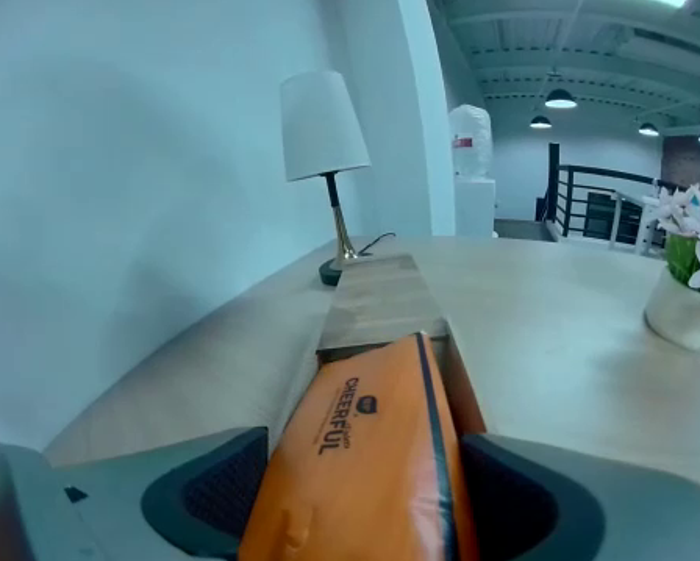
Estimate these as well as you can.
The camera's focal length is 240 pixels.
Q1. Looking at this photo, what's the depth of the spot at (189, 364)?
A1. 12.8 inches

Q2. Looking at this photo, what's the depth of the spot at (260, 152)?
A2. 22.6 inches

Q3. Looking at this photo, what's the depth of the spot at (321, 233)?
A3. 31.2 inches

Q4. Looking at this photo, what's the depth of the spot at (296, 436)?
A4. 3.3 inches

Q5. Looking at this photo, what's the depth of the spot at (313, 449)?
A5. 2.9 inches

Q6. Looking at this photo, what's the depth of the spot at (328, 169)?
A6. 14.7 inches

